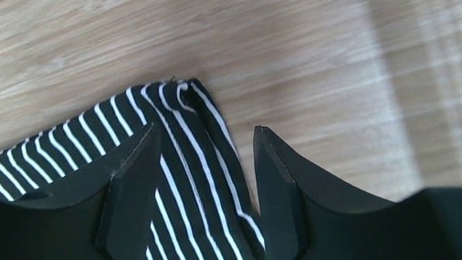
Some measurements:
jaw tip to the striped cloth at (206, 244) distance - 3in
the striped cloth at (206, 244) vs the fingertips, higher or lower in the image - lower
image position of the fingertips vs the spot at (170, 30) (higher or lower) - lower
